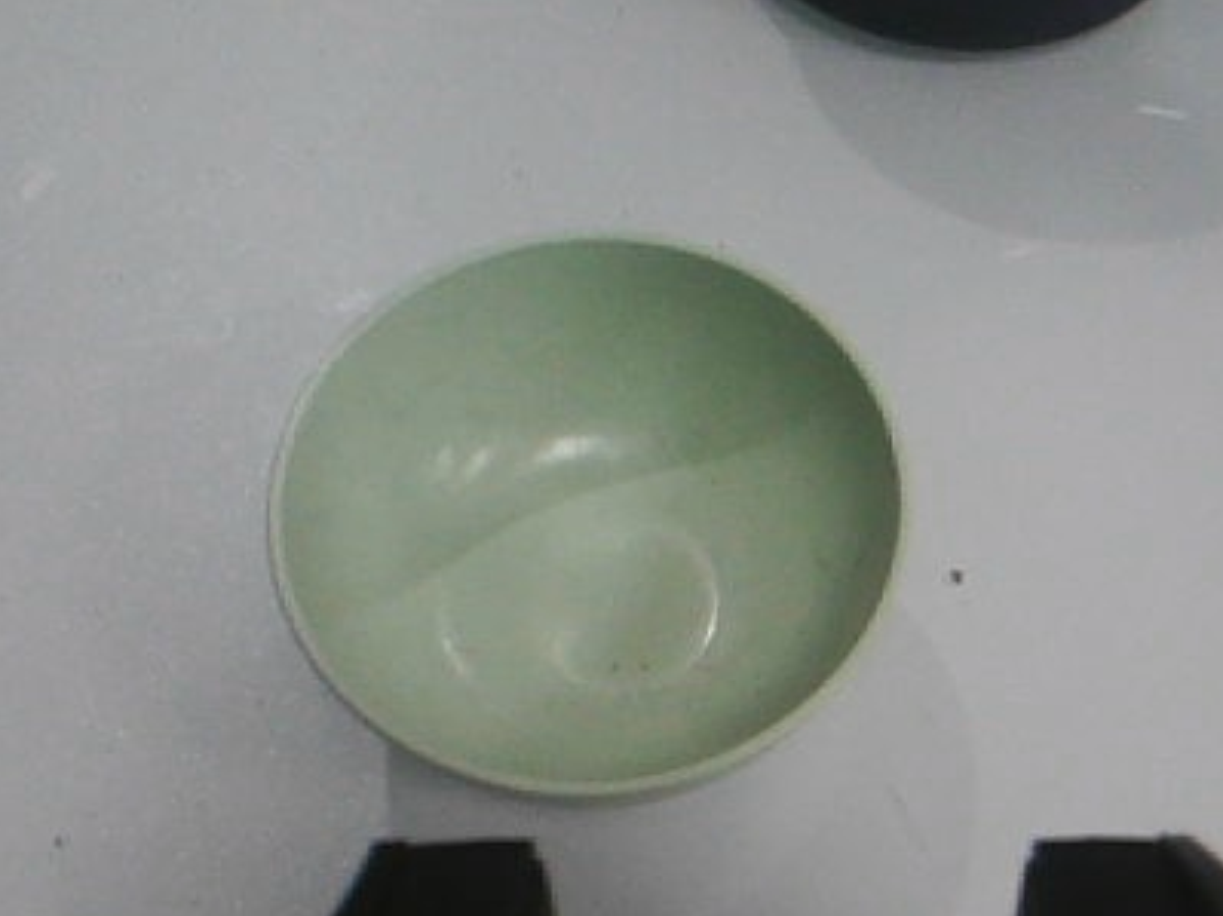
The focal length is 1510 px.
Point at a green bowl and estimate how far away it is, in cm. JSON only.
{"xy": [586, 503], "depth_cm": 39.1}
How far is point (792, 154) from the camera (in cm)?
44.7
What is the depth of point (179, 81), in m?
0.446
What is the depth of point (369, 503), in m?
0.363
